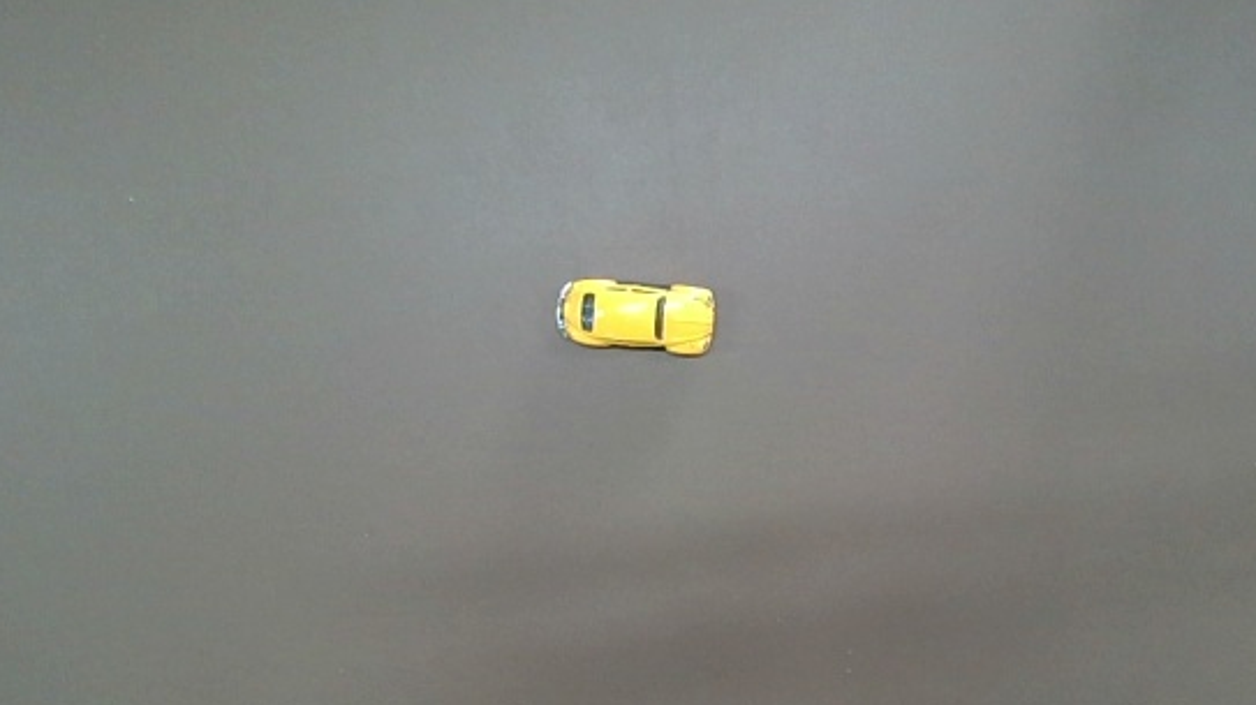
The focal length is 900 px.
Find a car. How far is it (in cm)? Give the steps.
Location: (634, 315)
Edge pixels: (558, 309), (715, 323)
Apparent size = √((715 − 558)² + (323 − 309)²) = 158 px
True size ≈ 11.0 cm
Depth = focal length × true size / apparent size = 900 × 11.0 / 158 = 62.7 cm
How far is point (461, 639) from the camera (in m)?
0.685
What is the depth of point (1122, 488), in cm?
67.3
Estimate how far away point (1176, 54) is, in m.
0.612
